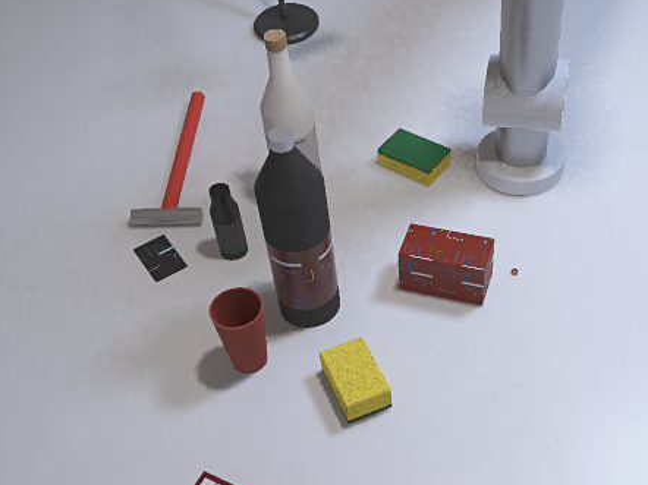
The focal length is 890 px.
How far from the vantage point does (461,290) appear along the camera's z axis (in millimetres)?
1232

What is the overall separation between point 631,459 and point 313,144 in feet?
2.051

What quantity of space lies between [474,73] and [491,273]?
490mm

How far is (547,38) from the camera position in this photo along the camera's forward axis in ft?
3.912

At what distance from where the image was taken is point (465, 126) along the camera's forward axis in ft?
4.966

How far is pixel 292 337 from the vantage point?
1234 millimetres

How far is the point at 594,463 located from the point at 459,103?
725 millimetres

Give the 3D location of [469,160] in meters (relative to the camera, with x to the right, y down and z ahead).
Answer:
(0.239, -0.134, 1.453)

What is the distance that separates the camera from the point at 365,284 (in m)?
1.288

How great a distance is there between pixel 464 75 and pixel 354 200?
0.369 meters

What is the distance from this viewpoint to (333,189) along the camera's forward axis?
1.437 metres

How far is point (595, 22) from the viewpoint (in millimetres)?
1688

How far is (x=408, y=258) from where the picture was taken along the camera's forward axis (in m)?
1.222

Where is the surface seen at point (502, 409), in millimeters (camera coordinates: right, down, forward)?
(227, 213, 1119)
